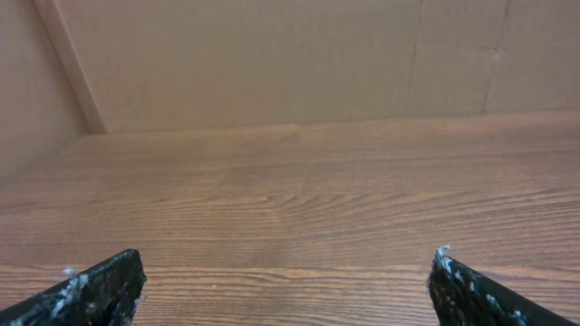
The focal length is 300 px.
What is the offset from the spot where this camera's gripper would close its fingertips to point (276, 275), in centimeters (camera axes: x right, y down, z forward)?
(-1.3, 7.9, 19.9)

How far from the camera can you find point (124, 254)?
0.284ft

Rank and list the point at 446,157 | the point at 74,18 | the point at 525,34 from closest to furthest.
the point at 446,157 → the point at 525,34 → the point at 74,18

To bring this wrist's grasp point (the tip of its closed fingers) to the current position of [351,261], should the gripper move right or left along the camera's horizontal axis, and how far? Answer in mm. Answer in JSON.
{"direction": "right", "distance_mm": 63}

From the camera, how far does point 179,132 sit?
0.643m

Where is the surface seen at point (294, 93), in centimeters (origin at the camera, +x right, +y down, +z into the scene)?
(0.7, -14.1, 59.7)

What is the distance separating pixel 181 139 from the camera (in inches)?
23.96

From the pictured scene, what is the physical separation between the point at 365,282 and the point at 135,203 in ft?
1.106

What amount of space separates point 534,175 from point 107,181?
0.644 metres

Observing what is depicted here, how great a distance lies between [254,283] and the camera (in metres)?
0.290

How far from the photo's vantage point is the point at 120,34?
1.873 feet

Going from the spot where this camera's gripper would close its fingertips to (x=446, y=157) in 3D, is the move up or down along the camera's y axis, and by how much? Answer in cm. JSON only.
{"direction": "up", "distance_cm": 4.3}

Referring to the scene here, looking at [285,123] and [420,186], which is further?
[285,123]

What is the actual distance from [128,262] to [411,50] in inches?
22.77

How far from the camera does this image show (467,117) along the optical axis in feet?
1.887

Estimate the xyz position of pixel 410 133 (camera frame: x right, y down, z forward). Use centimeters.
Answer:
(21.7, -5.4, 53.6)

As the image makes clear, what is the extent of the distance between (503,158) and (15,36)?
0.881m

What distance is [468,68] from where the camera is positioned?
0.546m

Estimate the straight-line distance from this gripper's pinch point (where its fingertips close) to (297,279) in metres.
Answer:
0.210

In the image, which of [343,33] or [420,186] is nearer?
[420,186]

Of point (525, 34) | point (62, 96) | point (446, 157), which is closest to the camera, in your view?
point (446, 157)

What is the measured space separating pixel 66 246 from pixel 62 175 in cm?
22.6

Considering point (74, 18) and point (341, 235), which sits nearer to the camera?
point (341, 235)

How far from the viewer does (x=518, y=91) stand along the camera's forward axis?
1.831 ft

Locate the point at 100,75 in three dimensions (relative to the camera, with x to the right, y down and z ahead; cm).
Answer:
(-40.2, -18.5, 61.5)

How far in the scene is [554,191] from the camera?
0.362 m

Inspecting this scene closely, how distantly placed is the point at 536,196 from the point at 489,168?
71 mm
